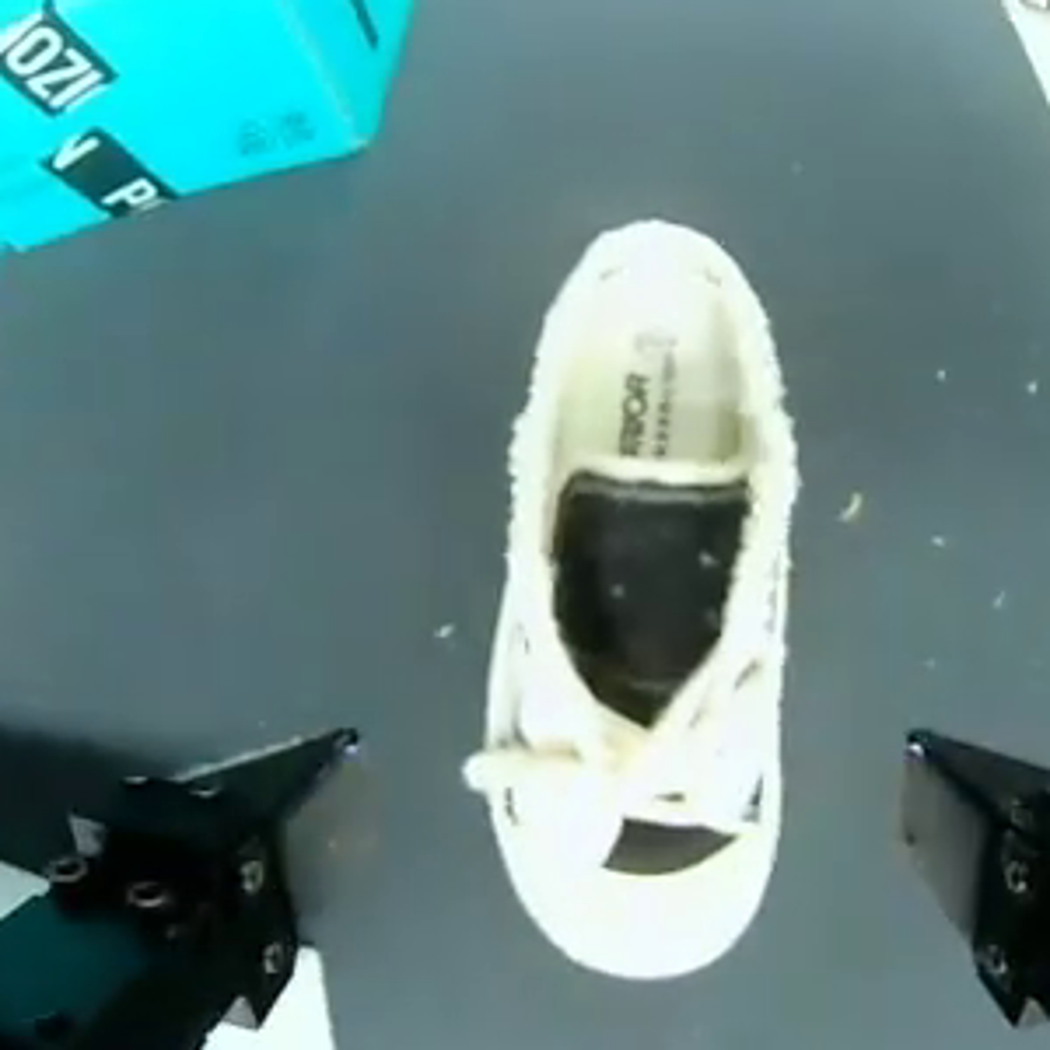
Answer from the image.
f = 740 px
[request] quick one: does the shoebox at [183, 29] move right or left to get to the shoe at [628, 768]?
[reply] right
[request] Suppose the fingers open to 17 centimetres. Is the shoe narrow enough to slip between them?
[reply] Yes
[request] Which direction in the image, down or up, should the shoebox be moved toward the shoe?
[reply] down
